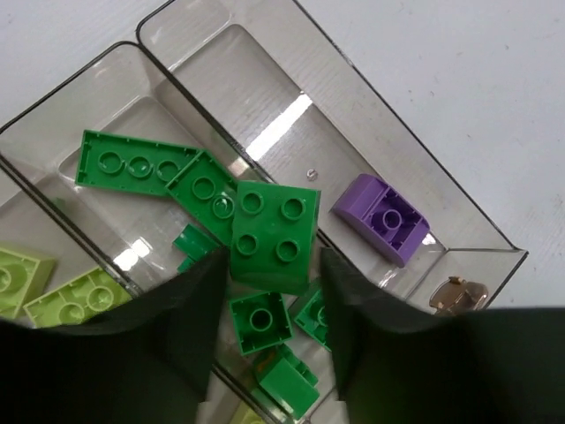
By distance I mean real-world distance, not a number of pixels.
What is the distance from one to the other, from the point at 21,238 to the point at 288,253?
0.162m

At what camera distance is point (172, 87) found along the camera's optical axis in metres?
0.165

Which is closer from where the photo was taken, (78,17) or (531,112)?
(78,17)

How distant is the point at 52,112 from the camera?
0.202m

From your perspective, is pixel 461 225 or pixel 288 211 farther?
pixel 461 225

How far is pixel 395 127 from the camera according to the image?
252mm

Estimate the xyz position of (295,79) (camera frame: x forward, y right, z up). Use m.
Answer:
(0.237, 0.007, 0.094)

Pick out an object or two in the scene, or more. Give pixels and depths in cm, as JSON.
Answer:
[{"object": "green four-stud lego", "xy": [269, 233], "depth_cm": 13.5}]

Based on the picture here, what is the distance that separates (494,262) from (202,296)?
18.4 centimetres

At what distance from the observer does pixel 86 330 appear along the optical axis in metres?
0.060

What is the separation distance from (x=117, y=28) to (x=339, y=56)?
0.483ft

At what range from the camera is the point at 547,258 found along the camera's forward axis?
27.4cm

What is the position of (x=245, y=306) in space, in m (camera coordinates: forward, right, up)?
(0.197, -0.022, -0.051)

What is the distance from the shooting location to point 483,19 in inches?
10.90

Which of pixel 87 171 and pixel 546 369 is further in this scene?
pixel 87 171

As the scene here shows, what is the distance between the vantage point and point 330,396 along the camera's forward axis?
22.8 cm

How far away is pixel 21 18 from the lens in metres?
0.202

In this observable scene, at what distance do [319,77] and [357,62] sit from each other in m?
0.033
